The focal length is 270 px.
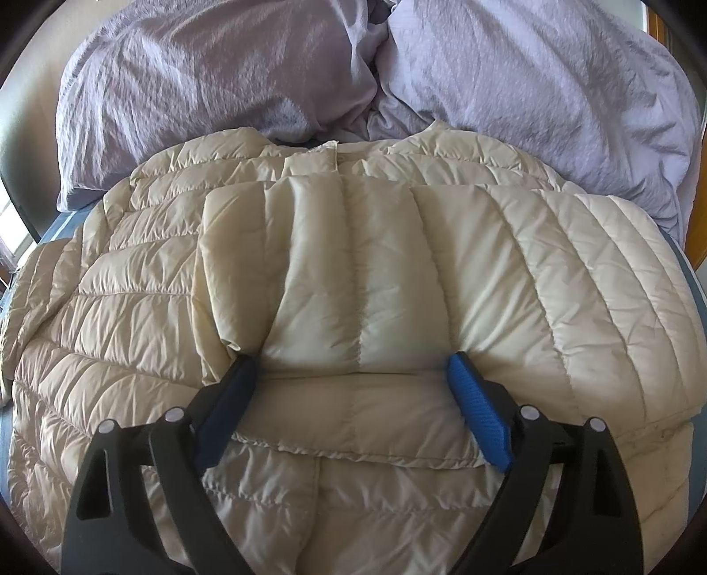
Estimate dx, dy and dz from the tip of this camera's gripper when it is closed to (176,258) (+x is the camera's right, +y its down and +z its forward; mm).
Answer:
(-106, -55, 7)

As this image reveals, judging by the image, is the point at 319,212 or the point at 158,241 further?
the point at 158,241

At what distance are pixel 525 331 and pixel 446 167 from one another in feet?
0.448

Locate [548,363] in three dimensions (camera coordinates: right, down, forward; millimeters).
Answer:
(88, 33, 95)

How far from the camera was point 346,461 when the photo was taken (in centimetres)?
8.0

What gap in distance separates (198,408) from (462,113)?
293 millimetres

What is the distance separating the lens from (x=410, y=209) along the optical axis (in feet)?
0.427

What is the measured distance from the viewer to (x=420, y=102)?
0.218 metres

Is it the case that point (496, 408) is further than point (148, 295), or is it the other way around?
point (148, 295)

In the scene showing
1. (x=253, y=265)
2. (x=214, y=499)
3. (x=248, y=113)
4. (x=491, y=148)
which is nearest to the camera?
(x=214, y=499)

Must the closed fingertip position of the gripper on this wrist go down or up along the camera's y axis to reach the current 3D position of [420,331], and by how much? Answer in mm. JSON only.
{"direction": "up", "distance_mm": 20}

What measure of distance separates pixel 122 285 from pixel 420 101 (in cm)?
29.7

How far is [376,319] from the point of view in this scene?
10.7 centimetres

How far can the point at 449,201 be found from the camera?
0.142m

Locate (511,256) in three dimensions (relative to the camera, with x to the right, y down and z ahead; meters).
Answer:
(0.081, -0.017, 0.122)

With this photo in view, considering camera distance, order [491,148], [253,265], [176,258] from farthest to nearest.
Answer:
[491,148], [176,258], [253,265]

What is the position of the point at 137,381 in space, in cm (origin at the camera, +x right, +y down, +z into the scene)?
(-9.9, 4.2, 9.1)

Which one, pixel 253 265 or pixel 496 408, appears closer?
pixel 496 408

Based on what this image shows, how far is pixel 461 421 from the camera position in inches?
3.44

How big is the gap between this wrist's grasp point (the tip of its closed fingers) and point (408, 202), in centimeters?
8.6

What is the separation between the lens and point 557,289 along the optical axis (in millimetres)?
108

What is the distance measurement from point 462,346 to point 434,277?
0.110 feet

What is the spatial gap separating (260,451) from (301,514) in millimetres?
27

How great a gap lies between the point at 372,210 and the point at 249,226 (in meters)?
0.057

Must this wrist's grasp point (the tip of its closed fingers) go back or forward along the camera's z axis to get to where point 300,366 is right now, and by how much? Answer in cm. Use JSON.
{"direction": "back", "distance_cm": 2.7}

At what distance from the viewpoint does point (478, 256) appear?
0.124 m

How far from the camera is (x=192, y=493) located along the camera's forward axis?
4.0 centimetres
